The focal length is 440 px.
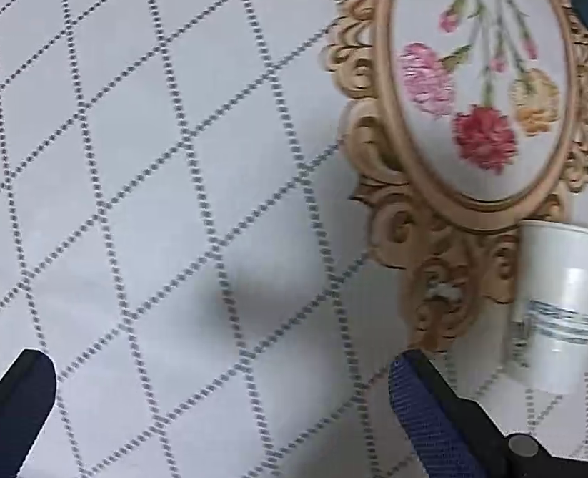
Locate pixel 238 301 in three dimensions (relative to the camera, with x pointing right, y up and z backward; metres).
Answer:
(-0.029, -0.034, -0.234)

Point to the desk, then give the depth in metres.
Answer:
(144, 143), 0.232 metres

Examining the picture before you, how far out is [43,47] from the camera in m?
0.228

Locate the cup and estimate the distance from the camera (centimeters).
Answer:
[562, 303], 20.1 centimeters

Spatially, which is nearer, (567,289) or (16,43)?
(567,289)

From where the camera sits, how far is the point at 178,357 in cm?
22.8

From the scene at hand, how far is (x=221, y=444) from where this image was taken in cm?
22.8

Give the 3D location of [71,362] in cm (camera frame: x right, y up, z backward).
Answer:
(-12.5, -7.3, -22.1)

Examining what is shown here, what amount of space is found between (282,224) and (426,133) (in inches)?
4.08

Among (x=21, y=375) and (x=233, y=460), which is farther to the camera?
(x=233, y=460)

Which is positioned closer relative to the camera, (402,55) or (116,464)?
(116,464)

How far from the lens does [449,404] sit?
0.089m

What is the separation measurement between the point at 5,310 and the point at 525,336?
30.5 cm

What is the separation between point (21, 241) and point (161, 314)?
9.7 cm

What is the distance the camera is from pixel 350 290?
24.1 centimetres

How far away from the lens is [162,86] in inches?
9.25

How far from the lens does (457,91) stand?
0.835ft

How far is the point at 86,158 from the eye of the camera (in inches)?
8.98

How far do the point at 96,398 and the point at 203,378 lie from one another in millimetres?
65
